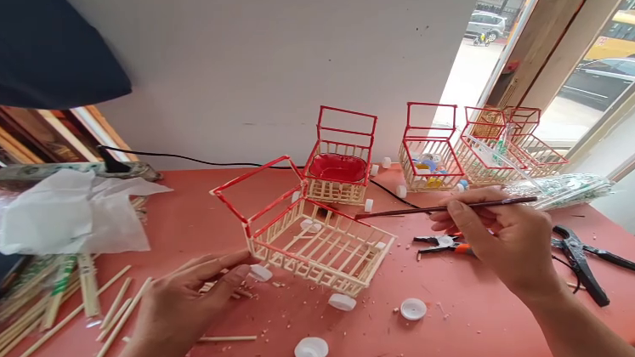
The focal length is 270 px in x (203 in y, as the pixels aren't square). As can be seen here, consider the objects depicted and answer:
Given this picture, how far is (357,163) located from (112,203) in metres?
0.340

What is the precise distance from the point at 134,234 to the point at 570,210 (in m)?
0.756

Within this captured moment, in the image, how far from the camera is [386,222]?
455mm

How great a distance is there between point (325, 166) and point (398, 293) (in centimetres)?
30.5

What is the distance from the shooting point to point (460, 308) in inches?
11.16

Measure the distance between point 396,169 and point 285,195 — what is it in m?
0.334

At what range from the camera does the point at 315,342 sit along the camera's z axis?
26.2 centimetres

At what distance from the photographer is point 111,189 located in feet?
1.544

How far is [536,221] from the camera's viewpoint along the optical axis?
0.548 ft

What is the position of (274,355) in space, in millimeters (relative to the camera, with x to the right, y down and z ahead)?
(-49, 246, 272)

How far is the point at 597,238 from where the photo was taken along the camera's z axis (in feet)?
1.243

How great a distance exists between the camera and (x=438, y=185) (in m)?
0.476

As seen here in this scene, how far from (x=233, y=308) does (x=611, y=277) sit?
568mm

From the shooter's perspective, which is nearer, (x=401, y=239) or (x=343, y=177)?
(x=401, y=239)

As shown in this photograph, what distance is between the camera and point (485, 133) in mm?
664

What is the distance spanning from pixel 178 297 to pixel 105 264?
184mm

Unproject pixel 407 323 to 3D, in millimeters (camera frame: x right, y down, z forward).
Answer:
(101, 229, 278)

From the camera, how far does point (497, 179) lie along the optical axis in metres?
0.483

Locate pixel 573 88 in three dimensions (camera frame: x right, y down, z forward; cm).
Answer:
(637.2, -313.8, 605.1)

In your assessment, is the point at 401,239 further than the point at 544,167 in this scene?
No
